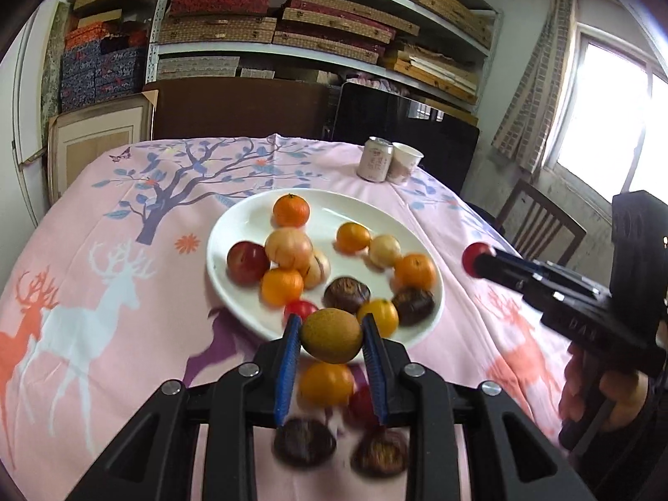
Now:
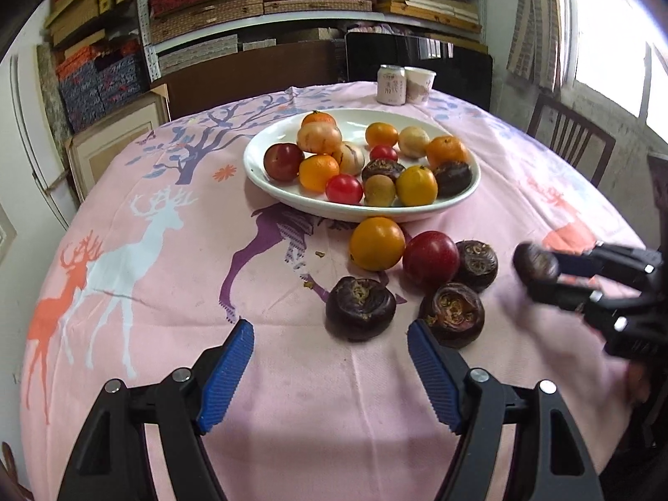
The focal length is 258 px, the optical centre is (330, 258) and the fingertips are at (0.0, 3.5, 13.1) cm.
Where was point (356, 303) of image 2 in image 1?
[301, 444]
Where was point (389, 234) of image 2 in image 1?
[339, 379]
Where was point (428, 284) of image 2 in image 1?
[368, 428]
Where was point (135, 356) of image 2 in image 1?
[98, 445]
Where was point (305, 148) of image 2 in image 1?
[273, 259]
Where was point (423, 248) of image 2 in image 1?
[368, 398]
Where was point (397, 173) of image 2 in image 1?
[360, 298]
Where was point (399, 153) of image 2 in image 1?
[367, 259]
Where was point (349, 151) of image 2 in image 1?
[317, 264]
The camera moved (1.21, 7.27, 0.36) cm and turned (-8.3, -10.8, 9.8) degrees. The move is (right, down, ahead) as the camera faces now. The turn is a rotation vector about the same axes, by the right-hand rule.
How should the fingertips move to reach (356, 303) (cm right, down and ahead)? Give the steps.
In image 1: (301, 444)
Lens distortion: too large to triangulate
Estimated depth ≈ 14.3 cm
Right of the camera = (x − centre x) × depth / focal length = (356 − 330) × 14.3 / 258 = 1.4 cm
Down from the camera = (y − centre y) × depth / focal length = (303 − 258) × 14.3 / 258 = 2.5 cm
From the fingertips = (right, down, depth) − fingertips = (1.4, 2.5, 14.3) − (0.0, 3.5, 13.1) = (1.4, -1.0, 1.2) cm
Would closing now pinch that exact spot? maybe
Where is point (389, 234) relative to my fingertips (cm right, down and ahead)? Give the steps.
In image 1: (339, 379)
Lens distortion: too large to triangulate
Estimated depth ≈ 16.4 cm
Right of the camera = (x − centre x) × depth / focal length = (389 − 330) × 16.4 / 258 = 3.8 cm
Down from the camera = (y − centre y) × depth / focal length = (234 − 258) × 16.4 / 258 = -1.5 cm
From the fingertips = (right, down, depth) − fingertips = (3.8, -1.5, 16.4) − (0.0, 3.5, 13.1) = (3.8, -5.0, 3.3) cm
Would closing now pinch that exact spot? no
